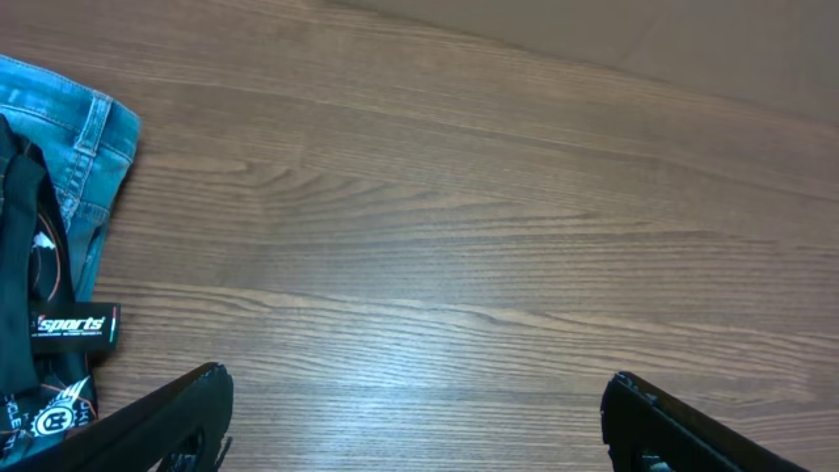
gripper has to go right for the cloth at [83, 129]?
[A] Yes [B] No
B
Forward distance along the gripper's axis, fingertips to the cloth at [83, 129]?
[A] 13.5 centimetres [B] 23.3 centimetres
B
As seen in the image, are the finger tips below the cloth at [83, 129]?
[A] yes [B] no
A
